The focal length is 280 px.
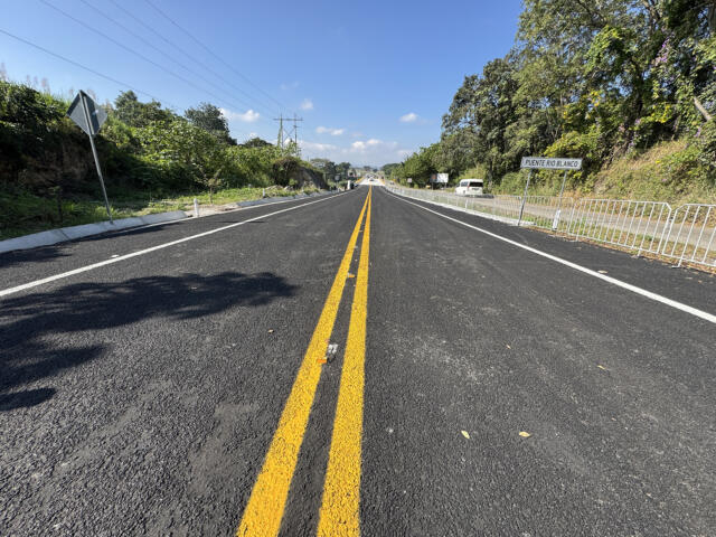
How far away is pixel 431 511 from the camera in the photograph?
1116 mm

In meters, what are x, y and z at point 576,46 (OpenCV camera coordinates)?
(13.22, -13.42, 16.62)

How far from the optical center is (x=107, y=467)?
4.09 feet

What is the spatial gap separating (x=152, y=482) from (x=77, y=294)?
9.48 feet

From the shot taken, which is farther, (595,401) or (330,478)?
(595,401)

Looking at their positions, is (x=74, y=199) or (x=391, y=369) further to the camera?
(x=74, y=199)

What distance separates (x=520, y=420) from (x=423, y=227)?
777cm

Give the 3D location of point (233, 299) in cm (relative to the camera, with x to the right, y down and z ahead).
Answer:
(-138, 34, 304)

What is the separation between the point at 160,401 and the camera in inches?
64.7

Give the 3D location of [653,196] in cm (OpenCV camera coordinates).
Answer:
(1381, -337, 1284)

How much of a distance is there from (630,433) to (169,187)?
75.2 ft

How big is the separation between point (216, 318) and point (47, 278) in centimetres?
271

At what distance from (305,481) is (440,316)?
6.52 ft

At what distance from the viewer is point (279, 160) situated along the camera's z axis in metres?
37.9

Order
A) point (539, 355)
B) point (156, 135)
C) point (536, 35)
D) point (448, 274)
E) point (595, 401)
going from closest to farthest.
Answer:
point (595, 401) < point (539, 355) < point (448, 274) < point (536, 35) < point (156, 135)

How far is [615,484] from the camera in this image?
1238mm

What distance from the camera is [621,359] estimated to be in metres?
2.18

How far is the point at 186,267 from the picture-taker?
4.02 meters

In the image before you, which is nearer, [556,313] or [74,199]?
[556,313]

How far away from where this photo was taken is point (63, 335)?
2.23 meters

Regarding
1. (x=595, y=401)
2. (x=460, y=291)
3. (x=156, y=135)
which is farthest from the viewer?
(x=156, y=135)

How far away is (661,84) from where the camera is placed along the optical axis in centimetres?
1393

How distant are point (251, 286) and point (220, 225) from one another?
5.56 meters
